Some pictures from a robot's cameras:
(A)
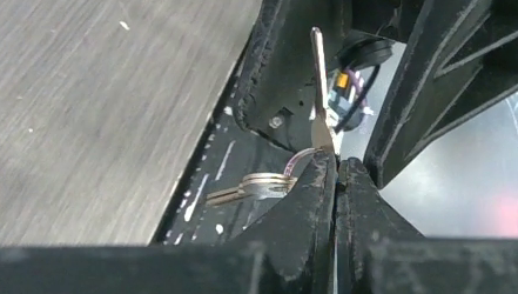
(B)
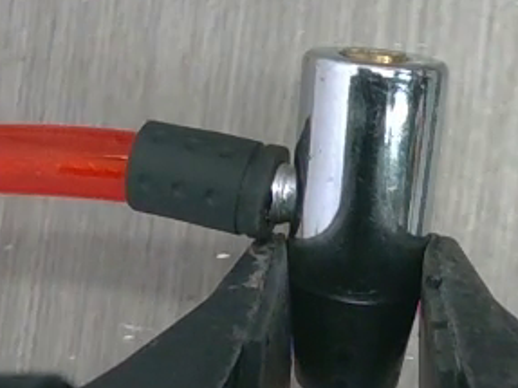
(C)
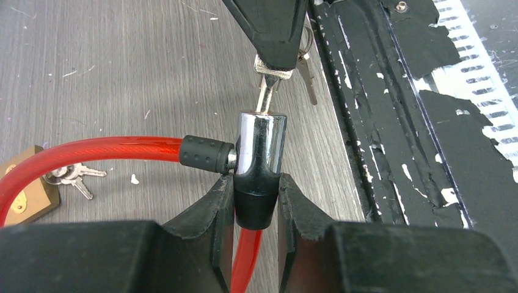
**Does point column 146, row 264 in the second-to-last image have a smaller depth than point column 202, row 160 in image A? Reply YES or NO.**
YES

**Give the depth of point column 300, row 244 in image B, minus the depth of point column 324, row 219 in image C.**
1.8 inches

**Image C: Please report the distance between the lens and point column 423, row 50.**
9.2 inches

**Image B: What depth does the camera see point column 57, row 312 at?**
8.9 inches

